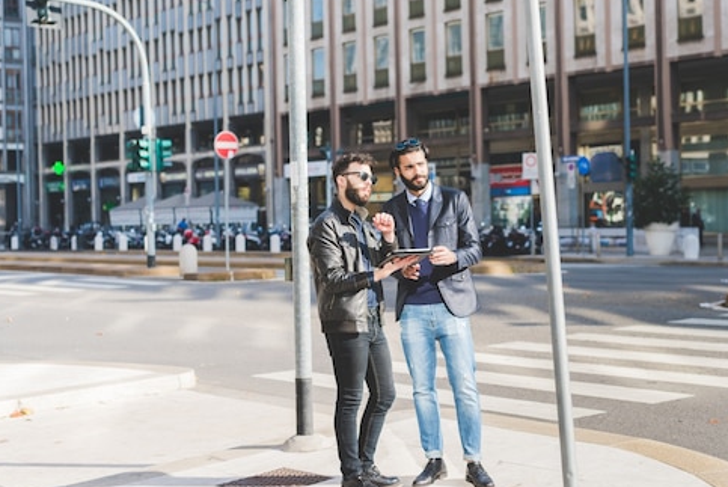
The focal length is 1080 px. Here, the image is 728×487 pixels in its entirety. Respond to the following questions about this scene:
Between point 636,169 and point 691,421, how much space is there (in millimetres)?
28492

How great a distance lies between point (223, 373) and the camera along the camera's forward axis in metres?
10.7

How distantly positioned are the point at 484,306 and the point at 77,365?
7.94m

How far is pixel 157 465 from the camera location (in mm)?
6405

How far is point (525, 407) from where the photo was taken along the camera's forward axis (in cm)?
835

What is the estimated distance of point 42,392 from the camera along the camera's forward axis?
28.6ft

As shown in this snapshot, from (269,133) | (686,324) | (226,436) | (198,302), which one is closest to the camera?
(226,436)

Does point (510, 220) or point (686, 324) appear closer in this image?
point (686, 324)

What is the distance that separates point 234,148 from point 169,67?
5231 cm

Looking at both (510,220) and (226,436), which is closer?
(226,436)

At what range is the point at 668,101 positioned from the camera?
144ft

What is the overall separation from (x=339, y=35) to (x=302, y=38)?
172ft

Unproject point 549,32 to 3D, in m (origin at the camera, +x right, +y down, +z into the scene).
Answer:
(8.30, -9.45, 47.96)

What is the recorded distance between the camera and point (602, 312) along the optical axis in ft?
50.9

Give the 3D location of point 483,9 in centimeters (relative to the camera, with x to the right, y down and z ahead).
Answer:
(563, -1105, 5077)

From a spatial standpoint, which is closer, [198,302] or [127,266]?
[198,302]

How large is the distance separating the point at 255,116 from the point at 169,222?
16.6m

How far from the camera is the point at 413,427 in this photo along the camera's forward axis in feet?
23.7

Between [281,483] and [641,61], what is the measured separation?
4165 cm

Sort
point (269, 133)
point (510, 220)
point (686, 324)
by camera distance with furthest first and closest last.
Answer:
point (269, 133)
point (510, 220)
point (686, 324)

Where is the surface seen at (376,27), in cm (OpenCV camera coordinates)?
(63, -1126, 5631)

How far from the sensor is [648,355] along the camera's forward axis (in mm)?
10979

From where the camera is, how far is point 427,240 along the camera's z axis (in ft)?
18.6
